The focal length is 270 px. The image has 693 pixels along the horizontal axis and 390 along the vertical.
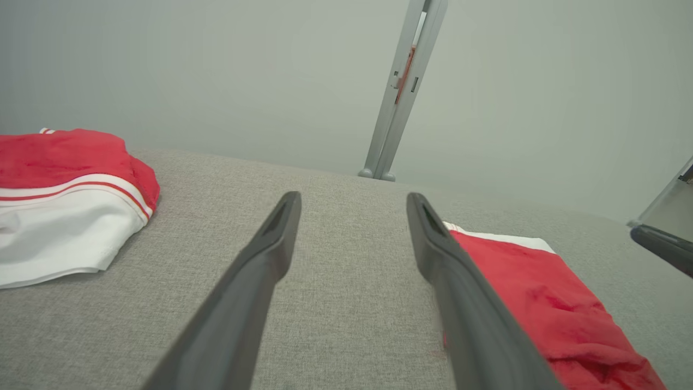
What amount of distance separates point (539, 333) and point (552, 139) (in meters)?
0.738

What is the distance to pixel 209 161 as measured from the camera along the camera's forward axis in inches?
14.79

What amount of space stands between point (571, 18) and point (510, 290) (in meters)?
0.701

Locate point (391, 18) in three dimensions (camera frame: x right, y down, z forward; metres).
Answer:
(0.096, -0.376, 0.547)

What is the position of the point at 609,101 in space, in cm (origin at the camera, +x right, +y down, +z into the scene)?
(70.4, -25.0, 67.0)

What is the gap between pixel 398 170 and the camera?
0.753 m

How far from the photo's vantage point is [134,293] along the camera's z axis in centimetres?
19.3

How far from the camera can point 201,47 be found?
0.555 meters

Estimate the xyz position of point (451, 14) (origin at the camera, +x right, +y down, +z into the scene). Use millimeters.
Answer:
(226, -389, 549)

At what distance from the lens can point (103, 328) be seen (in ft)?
0.557

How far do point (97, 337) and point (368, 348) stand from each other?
18.2 centimetres

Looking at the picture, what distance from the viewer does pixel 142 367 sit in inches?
6.22

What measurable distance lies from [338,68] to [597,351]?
60.9cm

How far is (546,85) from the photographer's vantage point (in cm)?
64.2

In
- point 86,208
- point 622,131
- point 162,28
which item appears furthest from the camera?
point 622,131

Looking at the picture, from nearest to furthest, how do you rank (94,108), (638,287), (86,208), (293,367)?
(293,367), (86,208), (638,287), (94,108)

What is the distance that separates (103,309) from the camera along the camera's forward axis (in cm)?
17.9

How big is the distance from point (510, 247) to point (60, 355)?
368 millimetres

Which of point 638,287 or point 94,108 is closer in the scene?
point 638,287

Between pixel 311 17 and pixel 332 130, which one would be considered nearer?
pixel 311 17

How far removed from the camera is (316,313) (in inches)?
8.29

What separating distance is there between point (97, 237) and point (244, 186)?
0.153m

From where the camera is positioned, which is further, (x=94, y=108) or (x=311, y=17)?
(x=94, y=108)
